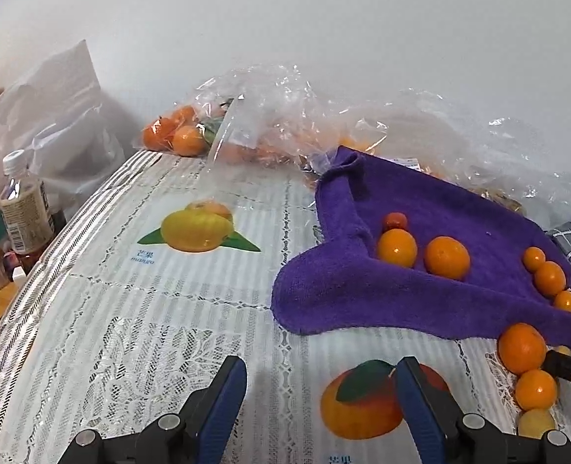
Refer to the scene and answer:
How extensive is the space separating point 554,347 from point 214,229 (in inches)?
12.78

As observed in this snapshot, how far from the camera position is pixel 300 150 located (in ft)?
1.027

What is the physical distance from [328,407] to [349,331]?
0.052 meters

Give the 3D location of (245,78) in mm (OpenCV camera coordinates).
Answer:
(-50, -179, 318)

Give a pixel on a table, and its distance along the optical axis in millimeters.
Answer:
(139, 386), 118 millimeters

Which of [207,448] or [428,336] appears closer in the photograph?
[207,448]

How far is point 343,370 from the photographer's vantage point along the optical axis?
0.147m

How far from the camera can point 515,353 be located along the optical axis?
152mm

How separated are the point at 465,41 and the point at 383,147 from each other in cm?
24.7

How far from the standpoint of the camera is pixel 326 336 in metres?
0.165

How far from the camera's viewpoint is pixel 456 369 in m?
0.157

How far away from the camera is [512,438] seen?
5.1cm

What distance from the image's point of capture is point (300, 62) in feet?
1.285

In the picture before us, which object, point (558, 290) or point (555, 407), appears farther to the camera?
point (558, 290)

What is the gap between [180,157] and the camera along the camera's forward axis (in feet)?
1.060

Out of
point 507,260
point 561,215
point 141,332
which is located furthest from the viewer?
point 561,215

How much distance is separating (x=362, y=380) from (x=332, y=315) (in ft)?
0.135

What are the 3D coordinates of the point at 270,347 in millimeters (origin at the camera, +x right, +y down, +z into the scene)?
(-9, 61, 153)
